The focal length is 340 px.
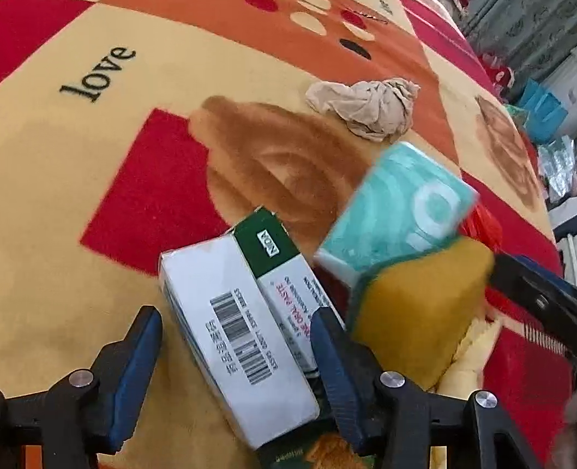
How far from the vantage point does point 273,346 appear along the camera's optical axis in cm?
10.7

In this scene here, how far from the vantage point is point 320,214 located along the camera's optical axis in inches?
7.09

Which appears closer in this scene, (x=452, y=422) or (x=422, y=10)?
(x=452, y=422)

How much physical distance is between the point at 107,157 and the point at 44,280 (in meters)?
0.067

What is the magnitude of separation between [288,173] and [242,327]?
3.97 inches

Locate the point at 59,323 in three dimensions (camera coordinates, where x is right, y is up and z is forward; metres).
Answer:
(-0.087, -0.035, 0.104)

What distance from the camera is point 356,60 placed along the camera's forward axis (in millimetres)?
279

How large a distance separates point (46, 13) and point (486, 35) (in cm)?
233.1

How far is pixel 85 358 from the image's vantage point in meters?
0.104

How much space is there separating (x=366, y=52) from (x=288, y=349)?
0.996 ft

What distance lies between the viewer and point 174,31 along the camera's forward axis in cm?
20.0

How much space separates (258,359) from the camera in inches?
4.07

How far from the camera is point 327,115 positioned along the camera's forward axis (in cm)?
22.0

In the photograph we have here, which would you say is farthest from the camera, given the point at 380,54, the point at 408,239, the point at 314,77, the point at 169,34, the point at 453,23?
the point at 453,23

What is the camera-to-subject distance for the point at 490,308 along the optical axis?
213 millimetres

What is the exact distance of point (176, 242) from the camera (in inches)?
5.53

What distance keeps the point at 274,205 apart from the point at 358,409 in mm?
115

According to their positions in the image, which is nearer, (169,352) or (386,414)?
(386,414)

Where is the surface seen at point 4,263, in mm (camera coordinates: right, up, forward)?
(-116, -12, 101)

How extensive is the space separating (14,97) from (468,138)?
1.292ft

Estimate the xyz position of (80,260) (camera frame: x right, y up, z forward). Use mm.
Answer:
(-84, -11, 118)

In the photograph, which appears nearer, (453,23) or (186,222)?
(186,222)

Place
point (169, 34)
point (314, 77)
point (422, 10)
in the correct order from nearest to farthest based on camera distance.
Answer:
point (169, 34), point (314, 77), point (422, 10)
